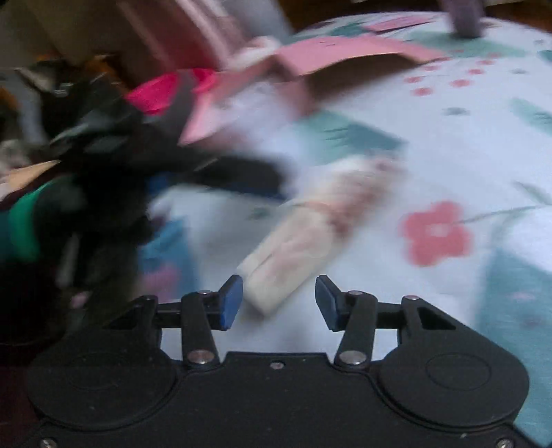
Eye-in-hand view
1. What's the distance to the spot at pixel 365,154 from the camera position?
265 millimeters
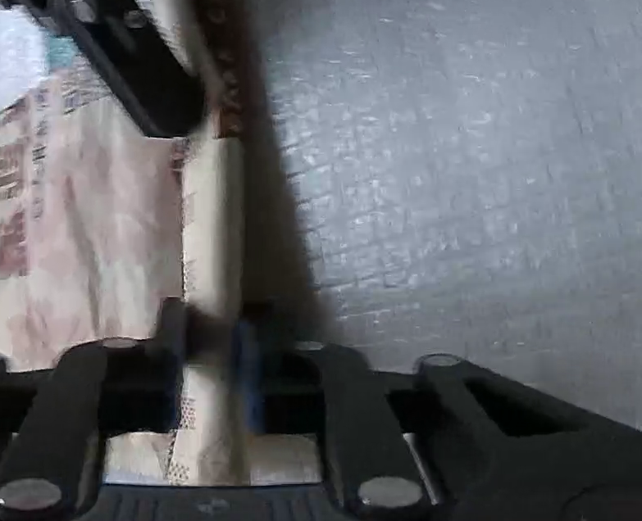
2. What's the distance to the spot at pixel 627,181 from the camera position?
126 millimeters
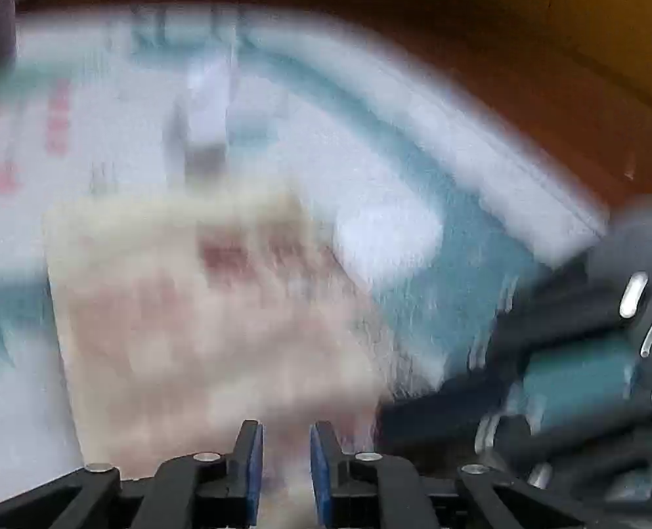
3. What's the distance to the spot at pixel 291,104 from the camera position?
477 millimeters
